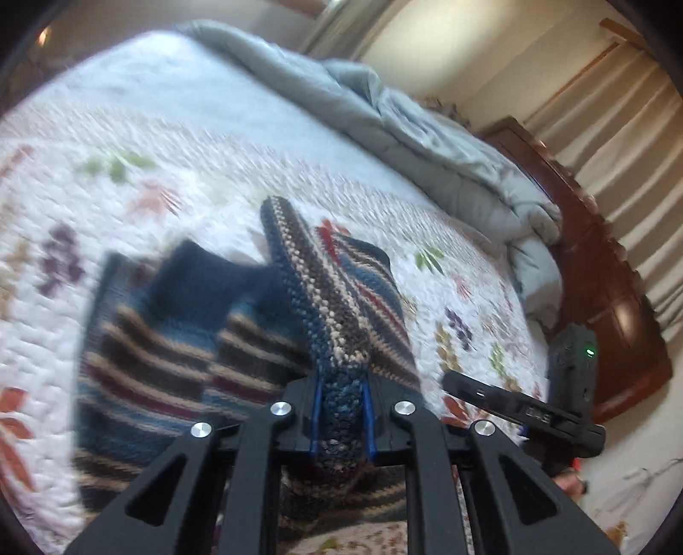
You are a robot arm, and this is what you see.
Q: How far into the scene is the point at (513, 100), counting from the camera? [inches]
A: ~48.3 in
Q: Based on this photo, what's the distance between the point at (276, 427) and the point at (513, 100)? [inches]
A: ~88.6 in
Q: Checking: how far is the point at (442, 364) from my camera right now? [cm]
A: ~37.2 cm
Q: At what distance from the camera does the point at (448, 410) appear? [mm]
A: ~325 mm
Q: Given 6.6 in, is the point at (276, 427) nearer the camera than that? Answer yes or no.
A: Yes
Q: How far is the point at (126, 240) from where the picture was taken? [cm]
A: ~19.7 cm
